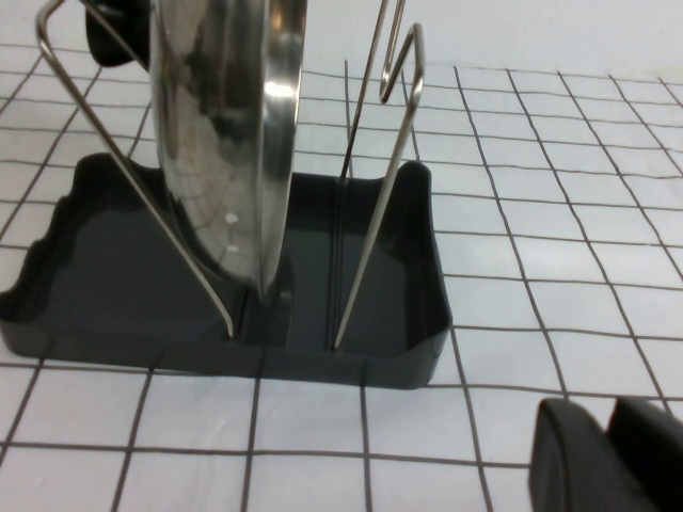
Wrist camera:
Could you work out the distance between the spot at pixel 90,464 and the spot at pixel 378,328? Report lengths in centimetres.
14.6 centimetres
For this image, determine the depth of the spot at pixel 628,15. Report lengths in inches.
21.0 inches
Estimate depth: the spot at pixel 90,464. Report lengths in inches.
10.4 inches
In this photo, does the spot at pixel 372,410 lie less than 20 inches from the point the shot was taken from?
yes
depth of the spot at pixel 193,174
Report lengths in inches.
8.1 inches
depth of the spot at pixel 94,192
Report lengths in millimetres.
381 millimetres
